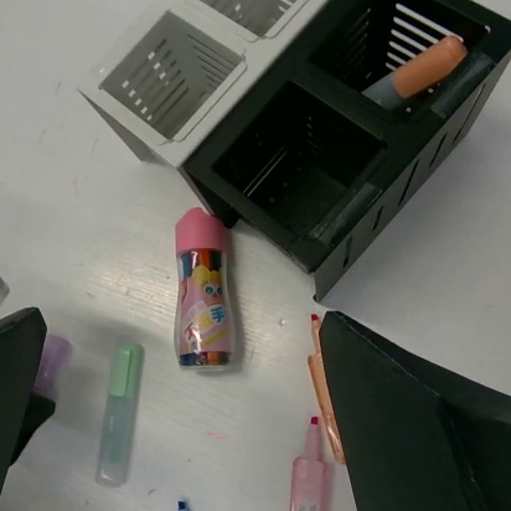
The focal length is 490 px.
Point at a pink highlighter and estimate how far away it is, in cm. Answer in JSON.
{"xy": [309, 470], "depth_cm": 36.0}
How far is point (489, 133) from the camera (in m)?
0.395
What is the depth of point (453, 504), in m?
0.072
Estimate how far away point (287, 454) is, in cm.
37.6
